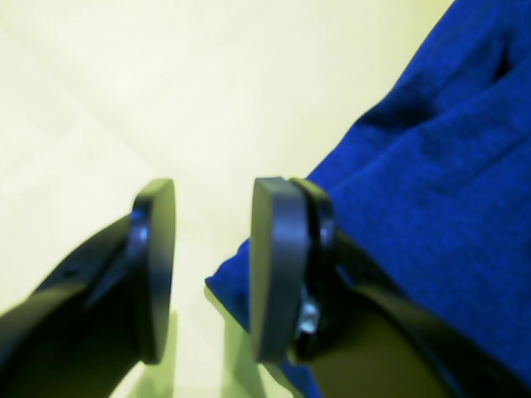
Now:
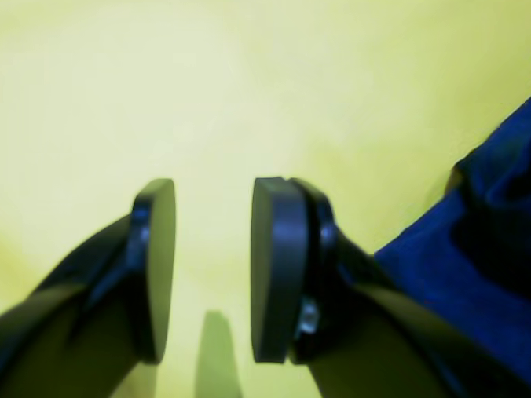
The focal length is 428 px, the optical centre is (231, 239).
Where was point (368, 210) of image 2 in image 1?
[198, 250]
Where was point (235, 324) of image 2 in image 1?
out of view
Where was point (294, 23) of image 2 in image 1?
[91, 60]
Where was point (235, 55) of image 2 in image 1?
[28, 109]
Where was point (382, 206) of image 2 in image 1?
[212, 242]
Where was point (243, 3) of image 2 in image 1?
[31, 49]
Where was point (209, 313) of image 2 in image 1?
out of view
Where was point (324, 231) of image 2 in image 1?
on the gripper
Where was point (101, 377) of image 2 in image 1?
on the gripper
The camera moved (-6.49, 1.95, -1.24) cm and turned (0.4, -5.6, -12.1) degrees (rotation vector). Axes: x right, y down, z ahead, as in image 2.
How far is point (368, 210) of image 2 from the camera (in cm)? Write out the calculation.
In image 1: (198, 250)
Lens distortion: small
Corrected for the turn = (198, 250) rotated by (-0.4, 5.6, 12.1) degrees = (238, 250)
Disparity in x = 238 - 368 = -130 px
Pixels from centre = 238 - 231 = 7 px
Depth = (focal length * move right - pixels from centre * move ahead) / disparity = (428 * (-6.49) - 7 * (-1.24)) / (-130) = (-2777.72 - (-8.68)) / (-130) = -2769.04 / (-130) = 21.3 cm
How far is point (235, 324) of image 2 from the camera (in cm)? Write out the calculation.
In image 1: out of view, so can't triangulate
Depth by eye: about 18.9 cm
